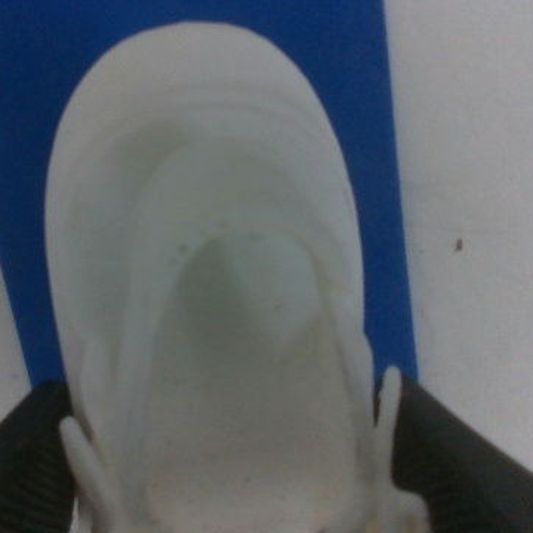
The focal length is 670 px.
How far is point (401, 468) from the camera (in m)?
0.10
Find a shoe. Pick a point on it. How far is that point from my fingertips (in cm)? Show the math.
Where the fingertips would meet: pixel (228, 430), depth ≈ 11.9 cm
Shoe: pixel (224, 441), depth ≈ 13.9 cm
Forward = object depth − fingertip depth = 13.9 − 11.9 = 2.0 cm
Right of the fingertips ≈ 0.0 cm
Down from the fingertips ≈ 0.7 cm
Straight-line distance = √(forward² + right² + down²) = √(2.0² + 0.0² + 0.7²) = 2.1 cm
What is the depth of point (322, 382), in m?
0.14
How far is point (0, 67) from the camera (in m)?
0.15
